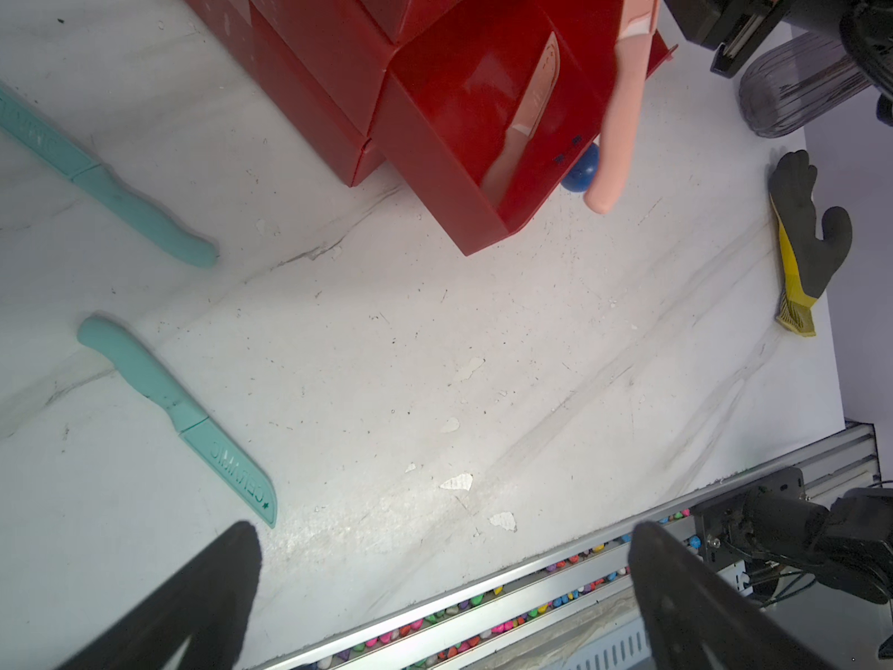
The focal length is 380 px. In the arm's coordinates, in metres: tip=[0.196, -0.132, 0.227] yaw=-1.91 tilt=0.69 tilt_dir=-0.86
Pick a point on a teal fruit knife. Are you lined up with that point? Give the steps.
Teal fruit knife: pixel (102, 336)
Going straight down, the gripper lands at: (347, 433)
Gap right in the image ≈ -0.151 m
Gap up in the image ≈ 0.064 m
Image right, in the arm's axes = (cos(yaw), sin(yaw)) = (cos(-1.91), sin(-1.91)) = (-0.333, -0.943)
Image up, in the arm's axes = (-sin(yaw), cos(yaw)) = (0.943, -0.333)
Move = gap right * image right + gap up * image up = -0.151 * (-0.333, -0.943) + 0.064 * (0.943, -0.333) = (0.111, 0.121) m
Target = tip + move = (0.196, -0.132) + (0.111, 0.121) = (0.307, -0.011) m
Distance to move = sqrt(0.111^2 + 0.121^2) = 0.164 m
Lined up (within 0.02 m)? 0.164 >= 0.02, so no
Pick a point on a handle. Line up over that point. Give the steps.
Handle: pixel (140, 213)
Going straight down, the gripper lands at: (347, 433)
Gap right in the image ≈ -0.137 m
Gap up in the image ≈ 0.142 m
Image right, in the arm's axes = (cos(yaw), sin(yaw)) = (cos(-1.91), sin(-1.91)) = (-0.333, -0.943)
Image up, in the arm's axes = (-sin(yaw), cos(yaw)) = (0.943, -0.333)
Move = gap right * image right + gap up * image up = -0.137 * (-0.333, -0.943) + 0.142 * (0.943, -0.333) = (0.180, 0.082) m
Target = tip + move = (0.196, -0.132) + (0.180, 0.082) = (0.376, -0.050) m
Distance to move = sqrt(0.180^2 + 0.082^2) = 0.198 m
Lined up to begin with (within 0.02 m)? 0.198 >= 0.02, so no
